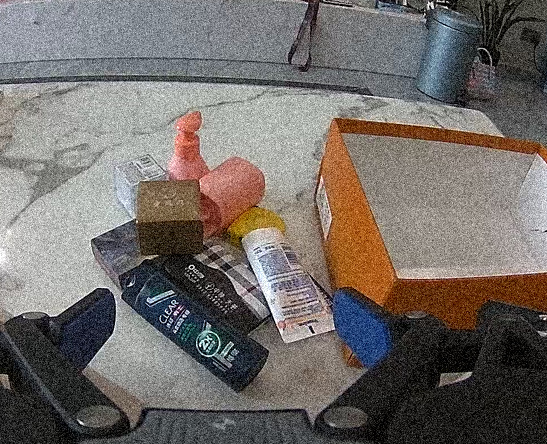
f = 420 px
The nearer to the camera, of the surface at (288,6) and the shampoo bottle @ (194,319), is the shampoo bottle @ (194,319).
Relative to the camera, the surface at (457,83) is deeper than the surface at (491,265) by 128.8 centimeters.
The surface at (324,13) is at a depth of 169.8 centimeters.
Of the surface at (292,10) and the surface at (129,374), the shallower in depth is the surface at (129,374).
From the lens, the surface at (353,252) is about 34.2 centimeters away.
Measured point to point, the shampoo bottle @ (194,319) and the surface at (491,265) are 34.8 centimeters apart.
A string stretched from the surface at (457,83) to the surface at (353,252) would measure 173.3 centimeters.
